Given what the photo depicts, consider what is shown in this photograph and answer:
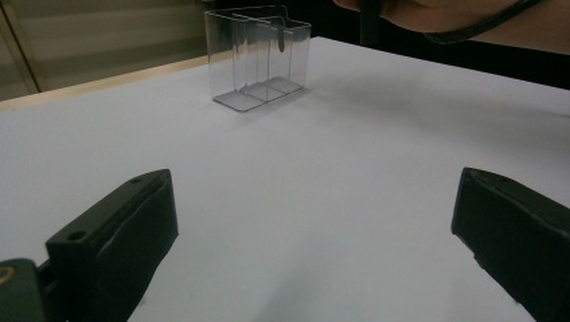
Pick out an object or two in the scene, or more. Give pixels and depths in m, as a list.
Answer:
- box (258, 57): 0.322 m

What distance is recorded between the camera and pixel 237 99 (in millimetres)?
336

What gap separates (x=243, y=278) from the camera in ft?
0.55

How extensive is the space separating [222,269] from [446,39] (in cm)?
32.7

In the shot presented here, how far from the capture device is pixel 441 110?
38.7 centimetres

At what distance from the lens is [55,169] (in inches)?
9.22

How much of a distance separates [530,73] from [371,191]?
606 millimetres

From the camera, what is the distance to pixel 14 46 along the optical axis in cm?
109.5

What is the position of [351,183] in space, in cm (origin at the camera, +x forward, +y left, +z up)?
(24.7, -5.6, -1.8)

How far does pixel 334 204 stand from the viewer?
22.4 centimetres

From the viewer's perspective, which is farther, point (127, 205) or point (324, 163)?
point (324, 163)

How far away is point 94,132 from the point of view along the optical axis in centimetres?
28.5

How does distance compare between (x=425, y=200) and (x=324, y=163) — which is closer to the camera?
(x=425, y=200)

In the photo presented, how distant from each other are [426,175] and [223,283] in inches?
7.89

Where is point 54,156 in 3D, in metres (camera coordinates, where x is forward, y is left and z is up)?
(0.248, 0.198, 0.004)

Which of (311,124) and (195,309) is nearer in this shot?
(195,309)

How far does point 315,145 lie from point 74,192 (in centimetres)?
20.6

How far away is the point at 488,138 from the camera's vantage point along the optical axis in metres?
0.33
